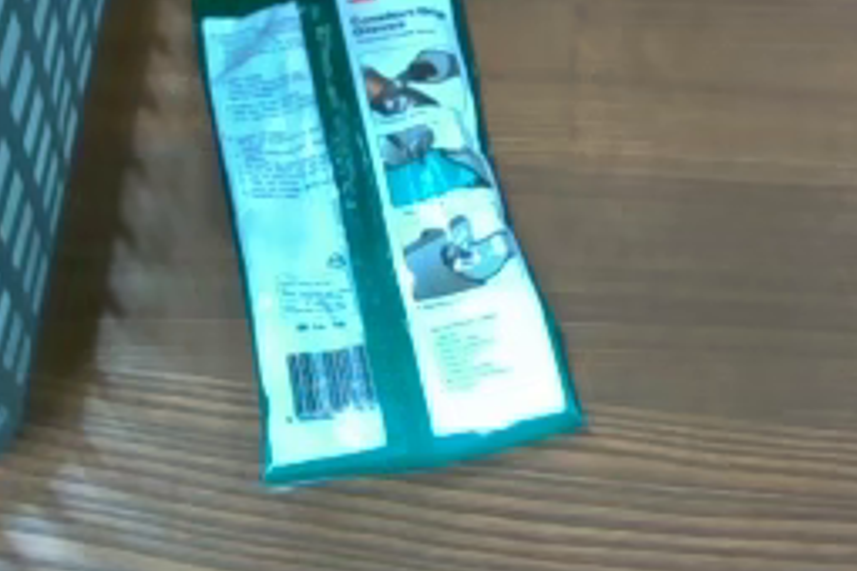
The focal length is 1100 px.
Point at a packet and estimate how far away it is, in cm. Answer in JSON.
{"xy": [401, 330], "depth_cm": 48.3}
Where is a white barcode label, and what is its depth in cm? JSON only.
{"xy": [327, 374], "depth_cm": 47.2}
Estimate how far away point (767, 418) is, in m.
0.486
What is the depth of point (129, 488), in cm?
46.4
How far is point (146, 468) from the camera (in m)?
0.469
